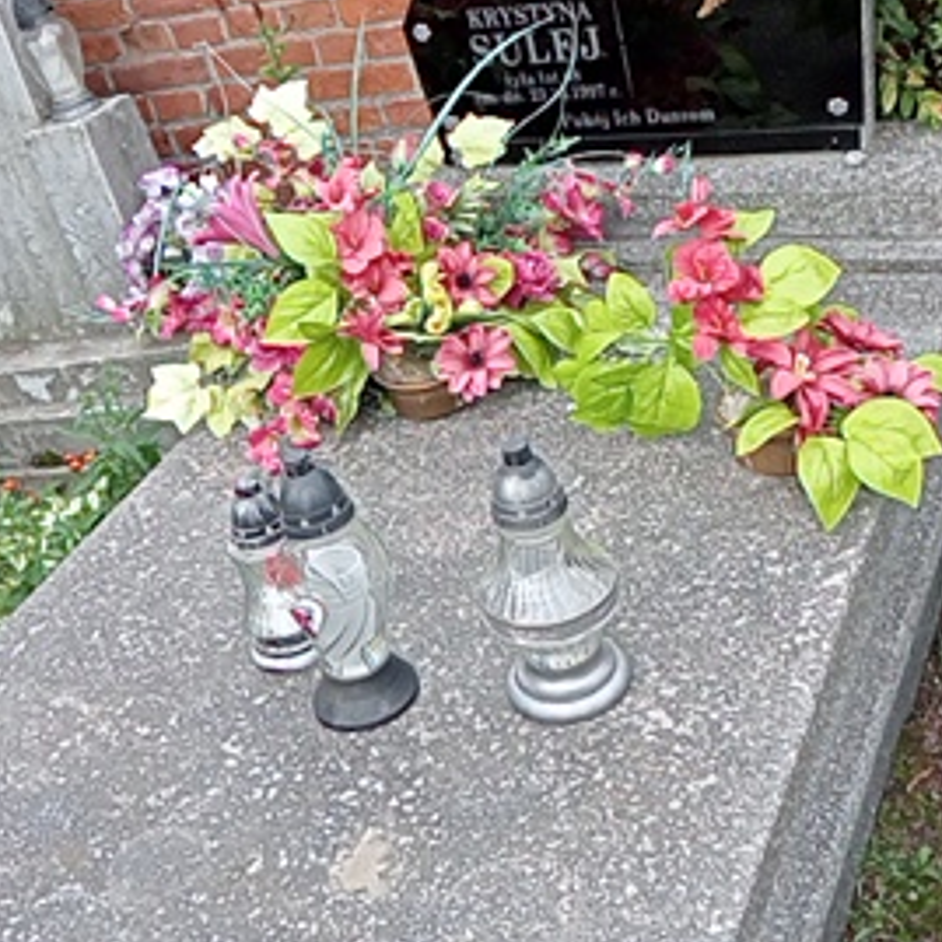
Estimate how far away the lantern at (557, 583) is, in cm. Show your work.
Endpoints: (514, 444), (582, 721)
Physical size ~ 25.9 cm
Size in pixels = sqrt((582 - 514)**2 + (721 - 444)**2) = 285 px
Focal length ~ 1810 px
Distance = focal length * physical size / size in pixels = 1810 * 25.9 / 285 = 164.5 cm
